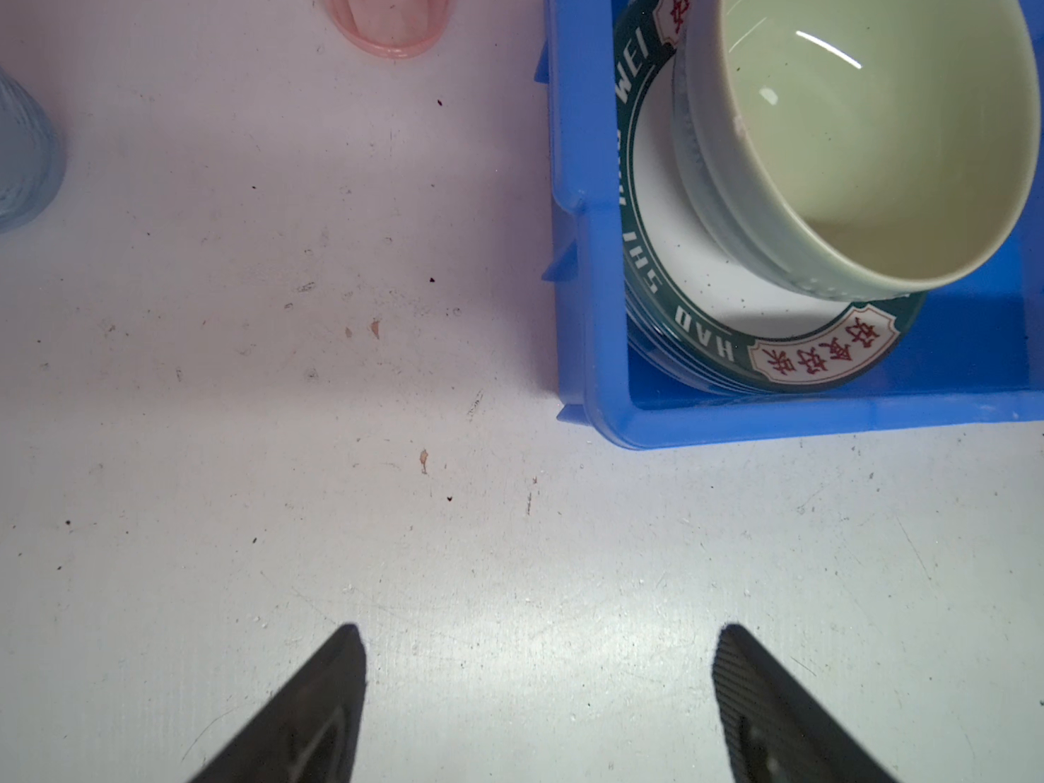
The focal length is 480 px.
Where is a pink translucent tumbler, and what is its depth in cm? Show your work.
Pixel: (384, 32)
Endpoints: (331, 13), (449, 13)
Size in the image = 449 - 331 = 118 px
Real size ≈ 5.2 cm
Distance from the camera = focal length * real size / size in the image = 480 * 5.2 / 118 = 21.2 cm
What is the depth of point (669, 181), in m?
0.224
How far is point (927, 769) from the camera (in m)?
0.291
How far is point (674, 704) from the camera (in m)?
0.254
